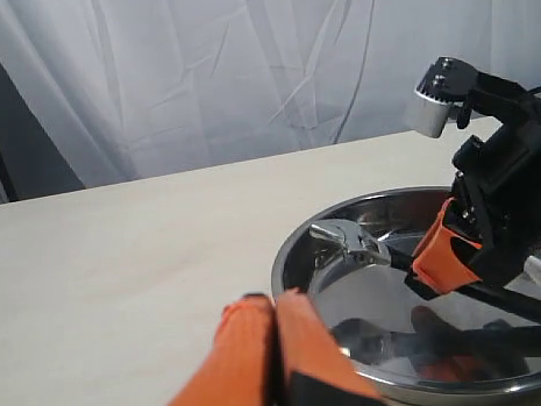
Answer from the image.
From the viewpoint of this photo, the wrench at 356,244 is 46.1 cm away.
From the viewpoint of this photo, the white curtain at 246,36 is 73.4 cm away.
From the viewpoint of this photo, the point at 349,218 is 51.8 cm away.
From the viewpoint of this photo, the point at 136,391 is 41.5 cm away.
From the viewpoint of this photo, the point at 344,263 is 48.9 cm away.
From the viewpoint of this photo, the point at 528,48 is 76.8 cm away.
